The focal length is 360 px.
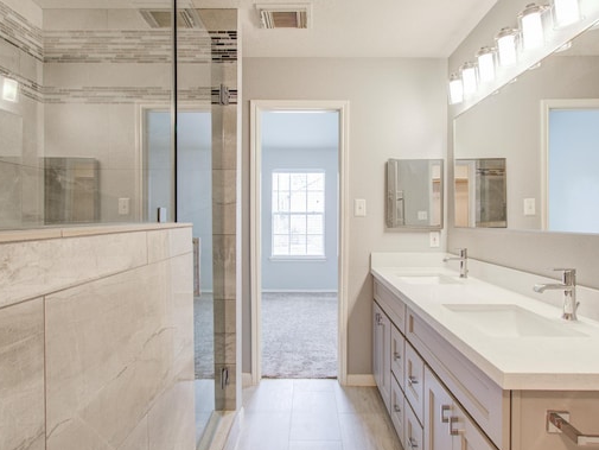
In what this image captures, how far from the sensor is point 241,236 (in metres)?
2.41

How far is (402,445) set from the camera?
6.01 feet

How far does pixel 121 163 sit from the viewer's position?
109 cm

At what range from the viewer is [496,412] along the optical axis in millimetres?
886

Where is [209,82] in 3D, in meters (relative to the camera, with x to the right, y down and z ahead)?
(-0.49, -0.78, 1.97)

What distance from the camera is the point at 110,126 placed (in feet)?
3.41

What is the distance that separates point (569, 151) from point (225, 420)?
2128mm

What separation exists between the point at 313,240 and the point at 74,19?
5.30 meters

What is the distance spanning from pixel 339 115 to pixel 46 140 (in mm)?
2066

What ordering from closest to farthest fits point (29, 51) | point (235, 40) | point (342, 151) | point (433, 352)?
point (29, 51) → point (433, 352) → point (235, 40) → point (342, 151)

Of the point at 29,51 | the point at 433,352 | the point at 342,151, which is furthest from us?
the point at 342,151

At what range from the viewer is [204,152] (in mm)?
1902

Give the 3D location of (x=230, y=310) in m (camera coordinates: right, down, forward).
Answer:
(-0.41, 0.51, 2.15)

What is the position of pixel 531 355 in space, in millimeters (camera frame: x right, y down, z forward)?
(594, 333, 907)

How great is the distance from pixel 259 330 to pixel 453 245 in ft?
4.94

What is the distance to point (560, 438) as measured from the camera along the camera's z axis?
85cm

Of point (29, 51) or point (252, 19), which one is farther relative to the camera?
point (252, 19)

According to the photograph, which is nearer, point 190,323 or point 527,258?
point 190,323

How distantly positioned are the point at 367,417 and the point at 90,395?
1885 mm

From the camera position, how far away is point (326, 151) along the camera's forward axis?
19.6ft

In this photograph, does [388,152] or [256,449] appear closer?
[256,449]

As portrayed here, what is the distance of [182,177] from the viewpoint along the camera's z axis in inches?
63.0

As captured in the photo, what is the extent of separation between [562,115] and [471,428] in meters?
1.21
